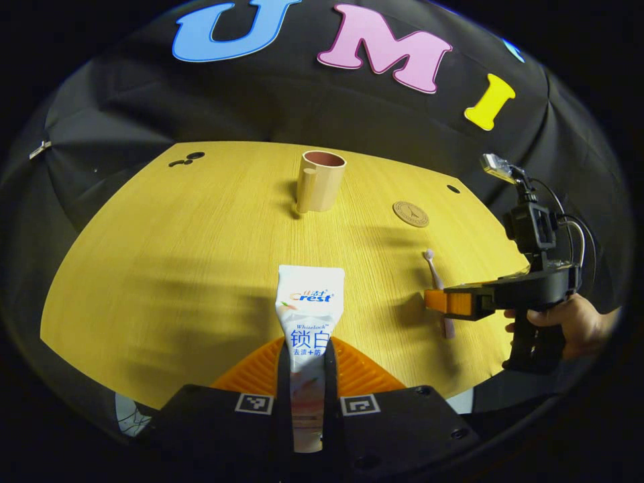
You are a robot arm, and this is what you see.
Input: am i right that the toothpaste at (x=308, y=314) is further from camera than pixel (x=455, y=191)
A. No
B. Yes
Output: A. No
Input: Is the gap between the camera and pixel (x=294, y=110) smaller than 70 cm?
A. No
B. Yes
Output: B. Yes
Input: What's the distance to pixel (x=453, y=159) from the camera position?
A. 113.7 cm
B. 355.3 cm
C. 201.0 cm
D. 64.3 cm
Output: D. 64.3 cm
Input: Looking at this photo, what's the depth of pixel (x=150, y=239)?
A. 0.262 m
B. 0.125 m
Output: A. 0.262 m
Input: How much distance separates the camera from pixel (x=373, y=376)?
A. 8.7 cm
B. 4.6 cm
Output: A. 8.7 cm
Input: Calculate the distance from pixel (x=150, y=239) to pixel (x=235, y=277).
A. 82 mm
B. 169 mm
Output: B. 169 mm
